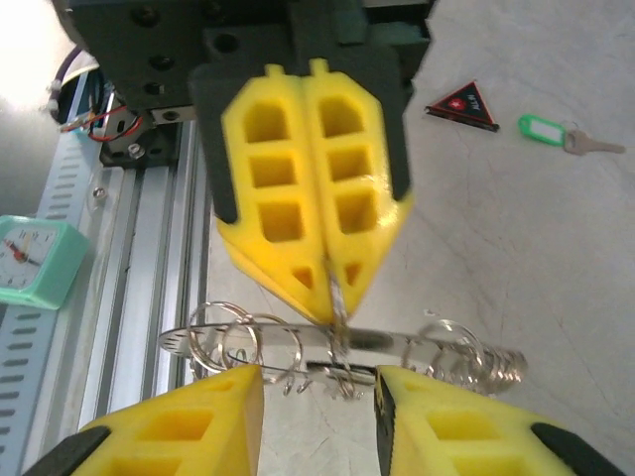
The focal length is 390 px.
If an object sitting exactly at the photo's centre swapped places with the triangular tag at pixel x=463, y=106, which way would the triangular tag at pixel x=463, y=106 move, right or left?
left
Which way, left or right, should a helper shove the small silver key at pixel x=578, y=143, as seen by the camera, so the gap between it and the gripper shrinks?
left
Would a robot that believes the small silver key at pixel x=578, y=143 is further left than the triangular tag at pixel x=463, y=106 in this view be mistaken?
yes
